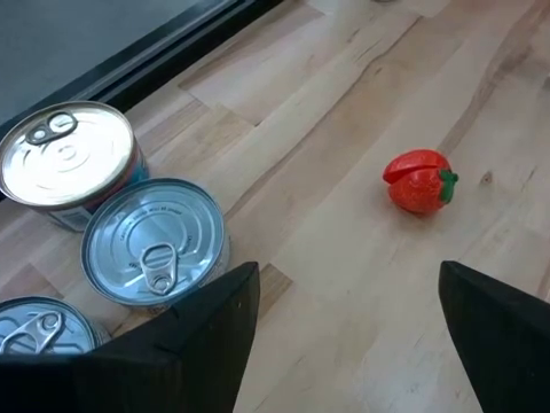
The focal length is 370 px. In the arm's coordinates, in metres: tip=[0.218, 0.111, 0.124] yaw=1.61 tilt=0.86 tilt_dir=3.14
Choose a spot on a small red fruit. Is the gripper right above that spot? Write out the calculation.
Small red fruit: at (418, 182)
Where the gripper would land: (326, 350)
Offset right in the image ≈ 0.062 m
Offset up in the image ≈ 0.103 m
Image right, in the arm's axes = (cos(yaw), sin(yaw)) = (cos(1.61), sin(1.61)) = (-0.039, 0.999)
Image up, in the arm's axes = (-sin(yaw), cos(yaw)) = (-0.999, -0.039)
Move = offset right × image right + offset up × image up = 0.062 × (-0.039, 0.999) + 0.103 × (-0.999, -0.039) = (-0.105, 0.058) m
Goal = tip + move = (0.218, 0.111) + (-0.105, 0.058) = (0.113, 0.169) m
Length of the move = √((-0.105)² + 0.058²) = 0.120 m
Lined up (within 0.02 m)? 0.120 ≥ 0.02, so no
